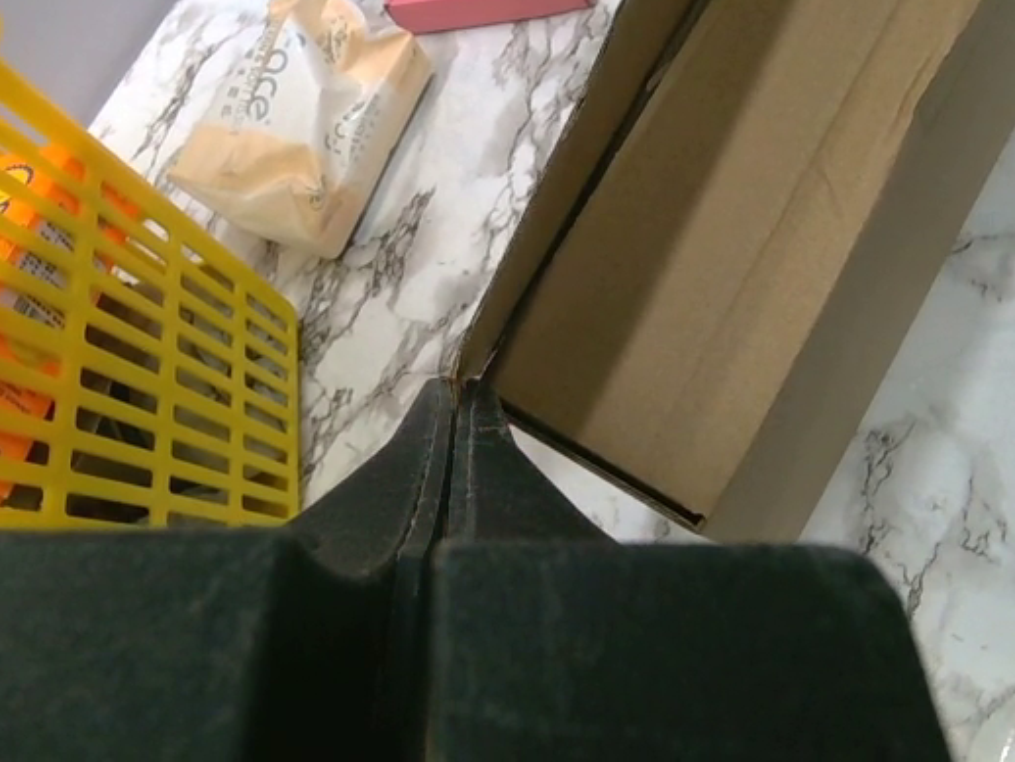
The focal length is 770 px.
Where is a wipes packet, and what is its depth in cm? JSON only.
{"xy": [287, 153], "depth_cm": 40.7}
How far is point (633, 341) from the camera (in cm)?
16.6
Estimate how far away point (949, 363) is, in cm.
30.7
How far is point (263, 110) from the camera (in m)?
0.411
